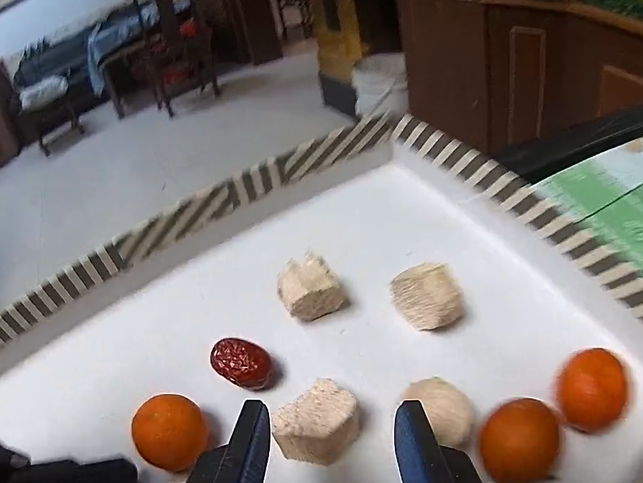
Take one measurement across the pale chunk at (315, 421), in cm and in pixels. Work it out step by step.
Real span ≈ 2.7 cm
Edges: (298, 397), (341, 456)
Span in the image = √((341 − 298)² + (456 − 397)²) = 73 px
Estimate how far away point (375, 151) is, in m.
0.251
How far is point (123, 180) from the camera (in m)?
2.085
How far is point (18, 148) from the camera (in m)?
3.085
